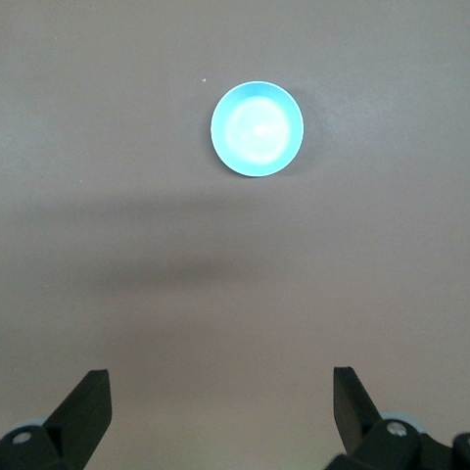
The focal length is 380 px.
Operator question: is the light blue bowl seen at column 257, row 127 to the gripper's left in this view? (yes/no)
no
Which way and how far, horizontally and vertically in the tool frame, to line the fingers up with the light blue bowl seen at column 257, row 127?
In the gripper frame, pointing the fingers straight at the light blue bowl seen at column 257, row 127 calls for a shift of 28 millimeters to the right and 167 millimeters up.
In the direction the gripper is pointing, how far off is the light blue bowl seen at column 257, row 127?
The light blue bowl seen at column 257, row 127 is 380 millimeters ahead.
